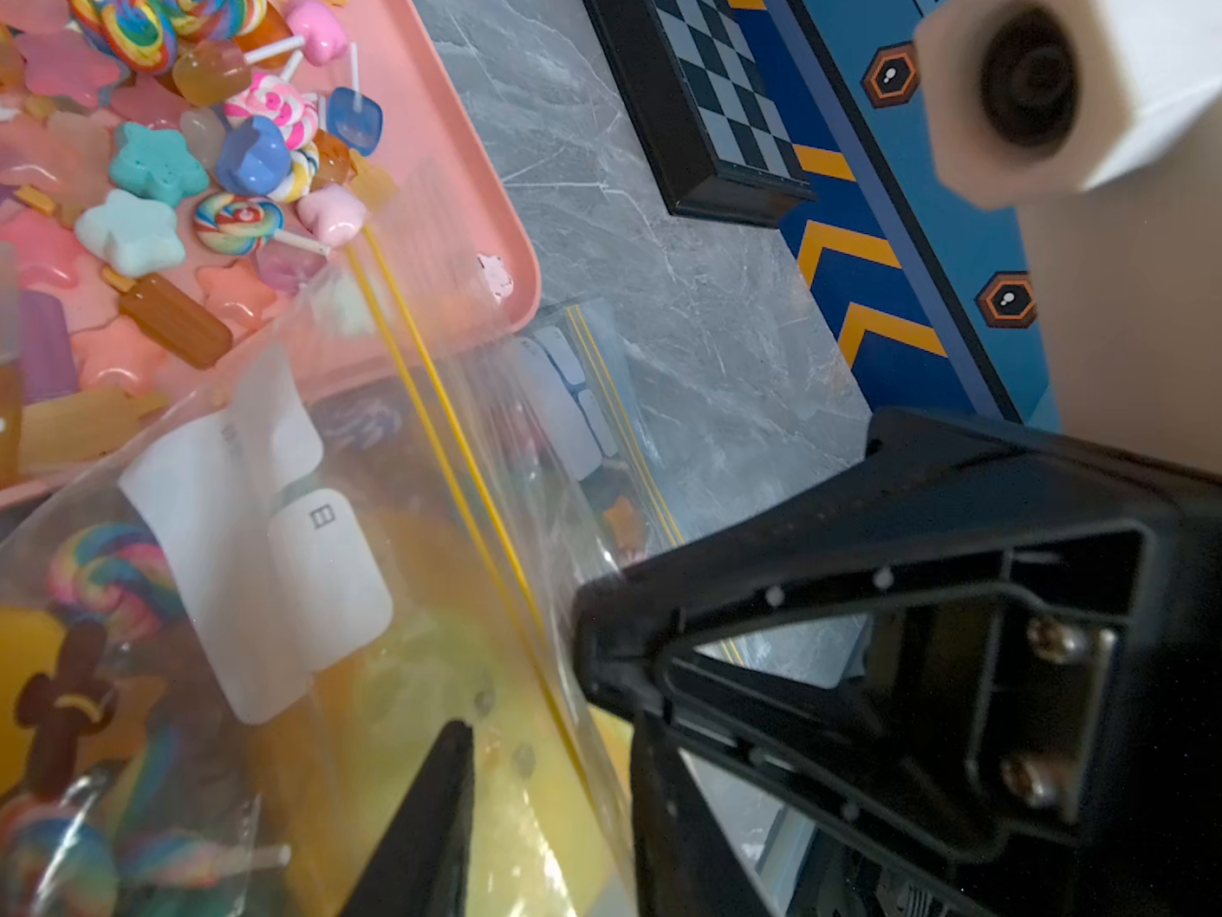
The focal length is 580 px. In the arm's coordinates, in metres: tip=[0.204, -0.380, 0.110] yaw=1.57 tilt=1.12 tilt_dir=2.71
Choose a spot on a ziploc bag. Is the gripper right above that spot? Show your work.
Ziploc bag: pixel (125, 757)
Where the gripper would land: (341, 750)
Error right in the picture ≈ -0.051 m
Error up in the picture ≈ -0.001 m
Picture right, in the arm's axes = (cos(yaw), sin(yaw)) = (cos(1.57), sin(1.57)) = (0.001, 1.000)
Picture up, in the arm's axes = (-sin(yaw), cos(yaw)) = (-1.000, 0.001)
Move = error right * picture right + error up * picture up = -0.051 * (0.001, 1.000) + (-0.001) * (-1.000, 0.001) = (0.001, -0.051) m
New position = tip + move = (0.204, -0.380) + (0.001, -0.051) = (0.205, -0.431) m
Distance to move = sqrt(0.001^2 + (-0.051)^2) = 0.051 m
Lined up (within 0.02 m)? 0.051 >= 0.02, so no
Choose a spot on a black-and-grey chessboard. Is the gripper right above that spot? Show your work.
Black-and-grey chessboard: pixel (673, 42)
Where the gripper would land: (341, 750)
Error right in the picture ≈ 0.137 m
Error up in the picture ≈ 0.377 m
Picture right, in the arm's axes = (cos(yaw), sin(yaw)) = (cos(1.57), sin(1.57)) = (0.001, 1.000)
Picture up, in the arm's axes = (-sin(yaw), cos(yaw)) = (-1.000, 0.001)
Move = error right * picture right + error up * picture up = 0.137 * (0.001, 1.000) + 0.377 * (-1.000, 0.001) = (-0.377, 0.137) m
New position = tip + move = (0.204, -0.380) + (-0.377, 0.137) = (-0.173, -0.243) m
Distance to move = sqrt((-0.377)^2 + 0.137^2) = 0.401 m
Lined up (within 0.02 m)? 0.401 >= 0.02, so no
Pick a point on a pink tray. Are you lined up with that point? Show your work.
Pink tray: pixel (402, 71)
Where the gripper would land: (341, 750)
Error right in the picture ≈ -0.017 m (measured in the arm's xy plane; from this camera angle, the point appears right of the landing spot)
Error up in the picture ≈ 0.248 m
Picture right, in the arm's axes = (cos(yaw), sin(yaw)) = (cos(1.57), sin(1.57)) = (0.001, 1.000)
Picture up, in the arm's axes = (-sin(yaw), cos(yaw)) = (-1.000, 0.001)
Move = error right * picture right + error up * picture up = -0.017 * (0.001, 1.000) + 0.248 * (-1.000, 0.001) = (-0.248, -0.017) m
New position = tip + move = (0.204, -0.380) + (-0.248, -0.017) = (-0.044, -0.397) m
Distance to move = sqrt((-0.248)^2 + (-0.017)^2) = 0.249 m
Lined up (within 0.02 m)? 0.249 >= 0.02, so no
